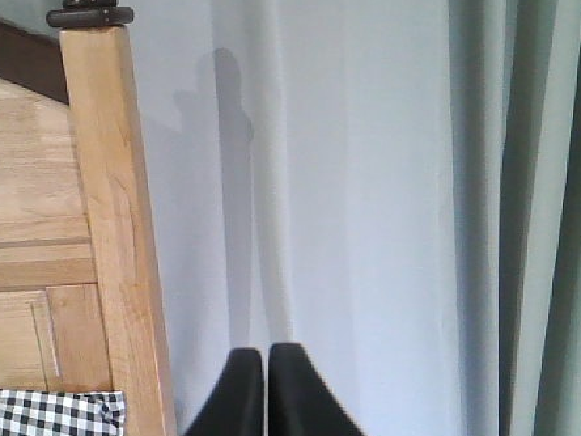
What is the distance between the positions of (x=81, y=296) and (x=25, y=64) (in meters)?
0.278

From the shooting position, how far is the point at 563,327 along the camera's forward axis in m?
1.059

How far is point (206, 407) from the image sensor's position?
0.299ft

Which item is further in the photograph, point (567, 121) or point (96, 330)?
point (567, 121)

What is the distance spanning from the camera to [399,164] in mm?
859

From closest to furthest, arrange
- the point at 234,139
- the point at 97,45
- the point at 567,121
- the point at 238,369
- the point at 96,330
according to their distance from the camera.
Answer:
the point at 238,369 → the point at 97,45 → the point at 96,330 → the point at 234,139 → the point at 567,121

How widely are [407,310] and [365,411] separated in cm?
16.1

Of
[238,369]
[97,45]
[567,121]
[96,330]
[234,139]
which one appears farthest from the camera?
[567,121]

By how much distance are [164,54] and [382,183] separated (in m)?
0.331

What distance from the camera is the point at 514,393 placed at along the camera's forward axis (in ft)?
3.419

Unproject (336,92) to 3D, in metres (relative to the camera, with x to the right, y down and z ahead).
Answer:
(0.060, -0.161, 0.841)

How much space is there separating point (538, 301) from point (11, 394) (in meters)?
0.759

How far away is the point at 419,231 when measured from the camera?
0.875m

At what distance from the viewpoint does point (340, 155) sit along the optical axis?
2.822 ft

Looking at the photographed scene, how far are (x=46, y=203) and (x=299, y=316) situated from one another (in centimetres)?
34.6

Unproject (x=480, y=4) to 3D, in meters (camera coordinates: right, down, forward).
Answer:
(0.251, -0.282, 0.884)

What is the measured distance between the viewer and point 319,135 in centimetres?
84.5

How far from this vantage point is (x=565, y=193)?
3.313 ft

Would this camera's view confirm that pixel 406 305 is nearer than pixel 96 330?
No

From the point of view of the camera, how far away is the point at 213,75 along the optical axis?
33.42 inches

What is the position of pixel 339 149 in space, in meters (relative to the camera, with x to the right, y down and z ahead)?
(0.065, -0.089, 0.859)

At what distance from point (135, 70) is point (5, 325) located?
362 mm

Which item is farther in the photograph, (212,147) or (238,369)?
(212,147)
